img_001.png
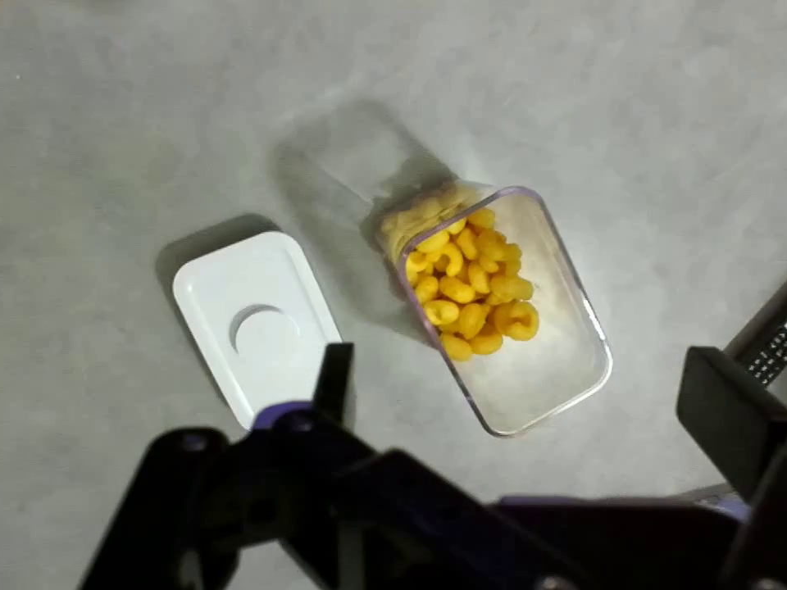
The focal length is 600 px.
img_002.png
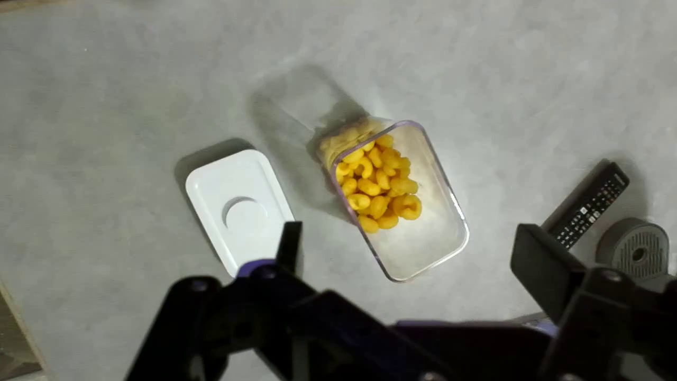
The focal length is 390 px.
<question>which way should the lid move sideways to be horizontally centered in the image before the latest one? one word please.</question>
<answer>right</answer>
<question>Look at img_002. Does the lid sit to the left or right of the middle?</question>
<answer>left</answer>
